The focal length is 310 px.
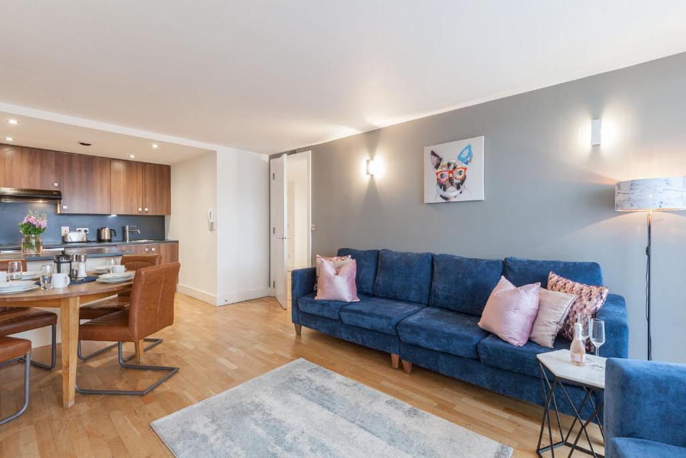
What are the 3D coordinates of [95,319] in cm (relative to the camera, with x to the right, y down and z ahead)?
(-210, 77, 261)

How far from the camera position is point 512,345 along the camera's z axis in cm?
210

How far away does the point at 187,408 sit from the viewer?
216 cm

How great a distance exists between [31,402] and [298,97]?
3188 mm

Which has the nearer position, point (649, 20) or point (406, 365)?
point (649, 20)

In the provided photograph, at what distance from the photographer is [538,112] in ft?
9.04

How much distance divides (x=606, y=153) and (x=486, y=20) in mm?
1531

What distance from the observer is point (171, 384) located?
8.13ft

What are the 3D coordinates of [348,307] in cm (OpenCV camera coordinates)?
(5, 77, 304)

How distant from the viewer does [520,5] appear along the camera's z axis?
173 cm

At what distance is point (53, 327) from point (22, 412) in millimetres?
882

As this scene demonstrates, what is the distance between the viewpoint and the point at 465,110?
3.17 meters

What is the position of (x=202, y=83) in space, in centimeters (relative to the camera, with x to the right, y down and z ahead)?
(-121, -126, 266)

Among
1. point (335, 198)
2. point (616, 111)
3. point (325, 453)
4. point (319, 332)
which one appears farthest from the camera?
point (335, 198)

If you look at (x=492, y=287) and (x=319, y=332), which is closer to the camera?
(x=492, y=287)

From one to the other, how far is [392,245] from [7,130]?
16.0 ft

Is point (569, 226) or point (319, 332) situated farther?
point (319, 332)

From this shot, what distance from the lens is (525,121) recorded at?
2.82 metres

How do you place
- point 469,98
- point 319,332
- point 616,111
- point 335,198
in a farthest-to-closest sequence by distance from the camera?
point 335,198 → point 319,332 → point 469,98 → point 616,111

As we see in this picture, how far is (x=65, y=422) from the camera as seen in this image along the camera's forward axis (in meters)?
2.00

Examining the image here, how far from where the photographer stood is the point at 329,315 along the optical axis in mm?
3150

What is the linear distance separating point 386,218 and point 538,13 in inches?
94.6

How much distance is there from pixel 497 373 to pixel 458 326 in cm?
41
